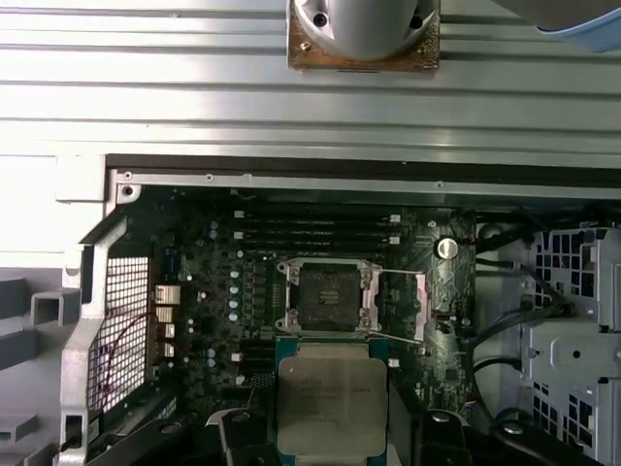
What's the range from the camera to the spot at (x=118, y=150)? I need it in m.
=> Looks like 0.405 m.
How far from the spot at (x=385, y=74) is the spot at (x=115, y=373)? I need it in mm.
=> Around 373 mm, point to point.
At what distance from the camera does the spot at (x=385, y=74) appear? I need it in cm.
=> It's about 40.6 cm away.
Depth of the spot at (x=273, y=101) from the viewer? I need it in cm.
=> 40.6 cm from the camera.
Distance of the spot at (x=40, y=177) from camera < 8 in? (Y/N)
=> N
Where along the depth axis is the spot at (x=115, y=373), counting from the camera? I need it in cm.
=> Close to 27.7 cm.
